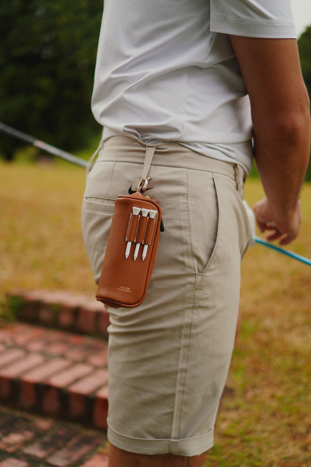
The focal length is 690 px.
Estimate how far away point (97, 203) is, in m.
1.200
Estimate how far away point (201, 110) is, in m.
1.142
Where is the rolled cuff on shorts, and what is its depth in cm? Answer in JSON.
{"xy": [162, 444], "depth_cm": 116.9}
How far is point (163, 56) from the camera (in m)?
1.138
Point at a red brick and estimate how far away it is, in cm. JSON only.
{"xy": [49, 443], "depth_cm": 185.6}
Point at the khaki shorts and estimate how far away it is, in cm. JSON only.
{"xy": [175, 300], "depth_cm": 113.2}
